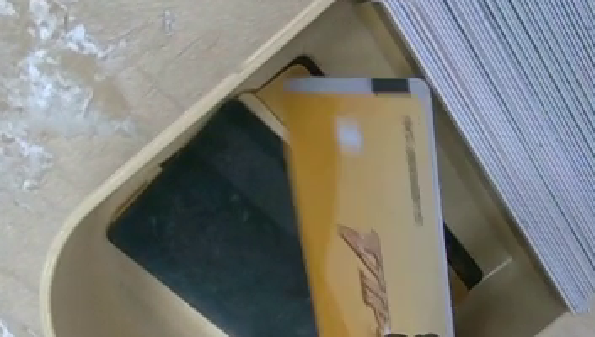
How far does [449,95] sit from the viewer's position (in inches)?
6.08

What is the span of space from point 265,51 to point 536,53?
2.67 inches

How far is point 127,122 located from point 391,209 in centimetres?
8.3

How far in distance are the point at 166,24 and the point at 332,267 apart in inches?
3.06

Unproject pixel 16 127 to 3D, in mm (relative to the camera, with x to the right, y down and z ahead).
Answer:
(-74, -10, 213)

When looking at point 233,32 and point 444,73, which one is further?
point 233,32

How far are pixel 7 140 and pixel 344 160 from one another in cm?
9.5

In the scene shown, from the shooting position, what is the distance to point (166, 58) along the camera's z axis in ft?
0.689

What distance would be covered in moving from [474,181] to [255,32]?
0.241 ft

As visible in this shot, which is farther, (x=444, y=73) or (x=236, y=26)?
(x=236, y=26)

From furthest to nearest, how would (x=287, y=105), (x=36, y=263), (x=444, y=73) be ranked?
(x=36, y=263) → (x=287, y=105) → (x=444, y=73)

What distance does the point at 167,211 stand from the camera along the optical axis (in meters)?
0.212

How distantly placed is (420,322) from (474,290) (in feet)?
0.184

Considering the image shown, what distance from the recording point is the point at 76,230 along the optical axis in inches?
8.20

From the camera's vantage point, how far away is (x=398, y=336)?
13.4 cm

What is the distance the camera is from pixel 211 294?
218mm

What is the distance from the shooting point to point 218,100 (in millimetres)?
195

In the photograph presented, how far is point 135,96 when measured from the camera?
21.2cm

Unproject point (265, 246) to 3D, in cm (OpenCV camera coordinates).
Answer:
(-0.9, 2.3, 21.4)

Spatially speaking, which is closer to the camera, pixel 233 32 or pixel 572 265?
pixel 572 265

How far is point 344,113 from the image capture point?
0.176m

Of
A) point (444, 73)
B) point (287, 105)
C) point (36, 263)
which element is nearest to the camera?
point (444, 73)

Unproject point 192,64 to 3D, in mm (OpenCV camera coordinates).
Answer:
(-27, -27, 210)
